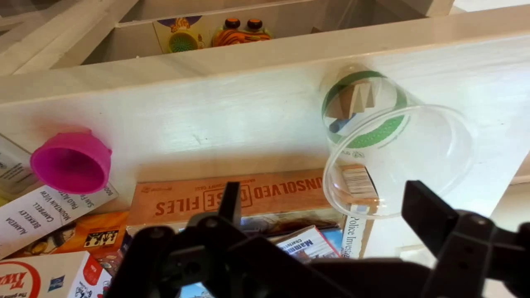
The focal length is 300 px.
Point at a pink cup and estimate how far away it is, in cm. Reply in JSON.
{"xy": [72, 163], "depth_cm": 28.6}
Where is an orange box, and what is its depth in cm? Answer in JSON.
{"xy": [271, 193], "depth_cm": 30.9}
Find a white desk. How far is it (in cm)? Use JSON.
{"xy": [223, 128], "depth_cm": 28.8}
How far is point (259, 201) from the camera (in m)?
0.303
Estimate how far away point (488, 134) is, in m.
0.324
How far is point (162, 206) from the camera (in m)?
0.300
